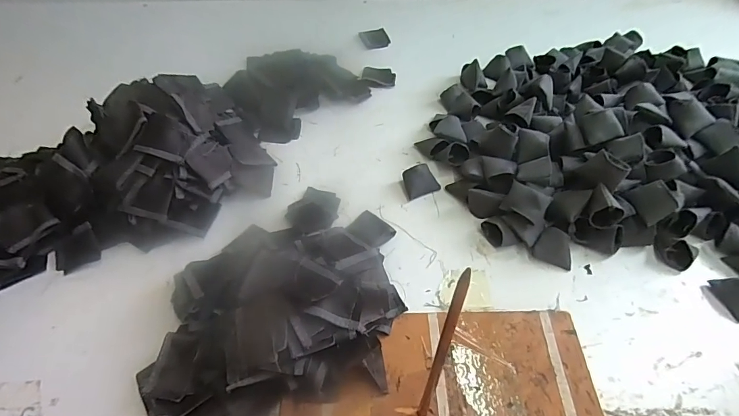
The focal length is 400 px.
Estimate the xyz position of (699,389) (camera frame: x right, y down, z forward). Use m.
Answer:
(0.298, 0.164, 0.364)

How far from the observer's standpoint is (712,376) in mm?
373

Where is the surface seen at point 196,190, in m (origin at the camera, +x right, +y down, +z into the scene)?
(-0.193, -0.019, 0.449)

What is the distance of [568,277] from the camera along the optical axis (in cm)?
43.4

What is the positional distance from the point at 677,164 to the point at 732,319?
0.169m

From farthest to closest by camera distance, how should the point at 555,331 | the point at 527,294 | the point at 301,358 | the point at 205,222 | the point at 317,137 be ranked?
1. the point at 317,137
2. the point at 205,222
3. the point at 527,294
4. the point at 555,331
5. the point at 301,358

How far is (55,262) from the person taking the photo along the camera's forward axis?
446mm

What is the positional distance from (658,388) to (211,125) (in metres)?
0.549

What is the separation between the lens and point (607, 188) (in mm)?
433

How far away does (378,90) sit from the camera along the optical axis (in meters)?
0.628

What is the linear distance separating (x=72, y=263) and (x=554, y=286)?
1.730ft

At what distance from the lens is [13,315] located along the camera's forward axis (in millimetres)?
406

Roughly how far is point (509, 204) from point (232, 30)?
2.079 ft

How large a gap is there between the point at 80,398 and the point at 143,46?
63.8 cm

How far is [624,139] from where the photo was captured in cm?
45.2

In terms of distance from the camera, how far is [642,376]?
371 mm

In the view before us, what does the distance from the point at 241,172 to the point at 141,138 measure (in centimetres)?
11.1

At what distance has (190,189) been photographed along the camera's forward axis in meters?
0.447

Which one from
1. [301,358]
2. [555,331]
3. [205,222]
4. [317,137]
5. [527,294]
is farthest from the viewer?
[317,137]

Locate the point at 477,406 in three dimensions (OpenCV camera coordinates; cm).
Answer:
(9.2, 16.9, 34.2)

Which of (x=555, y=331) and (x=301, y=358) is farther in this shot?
(x=555, y=331)

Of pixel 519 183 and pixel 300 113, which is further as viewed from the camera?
pixel 300 113

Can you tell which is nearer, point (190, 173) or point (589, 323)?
point (589, 323)
